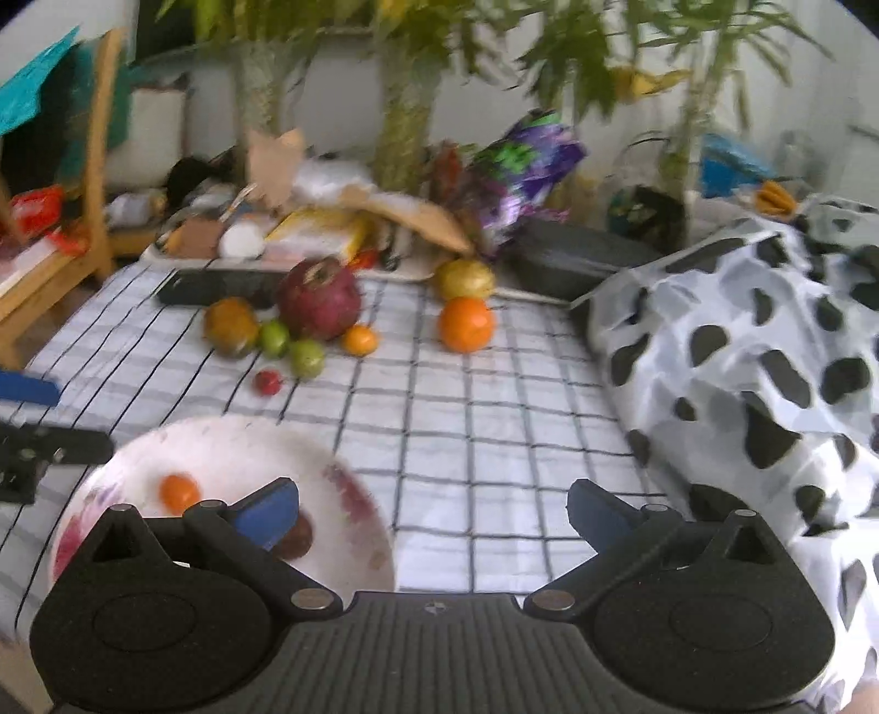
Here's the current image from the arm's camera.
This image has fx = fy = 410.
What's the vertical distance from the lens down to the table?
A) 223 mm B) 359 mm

A

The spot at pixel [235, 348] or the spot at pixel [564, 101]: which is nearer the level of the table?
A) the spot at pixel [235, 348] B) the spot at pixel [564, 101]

A

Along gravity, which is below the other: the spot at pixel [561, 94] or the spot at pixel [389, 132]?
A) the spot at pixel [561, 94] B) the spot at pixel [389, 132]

B

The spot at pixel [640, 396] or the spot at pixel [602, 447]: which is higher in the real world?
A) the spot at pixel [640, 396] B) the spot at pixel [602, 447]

A

